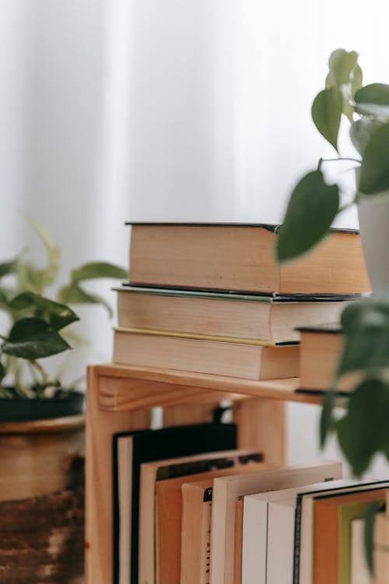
In terms of distance to the camera, which is greater: the green leaf at (306, 216) or the wooden shelf at (185, 388)?
Answer: wooden shelf
The green leaf at (306, 216) is how far from the stack of books at (228, 298)? In m, please. Round it. Number only.
Answer: 0.2
Give me the range from the camera to the stack of books at (228, 298). In m, please. Round it. Number only.
Answer: 1.2
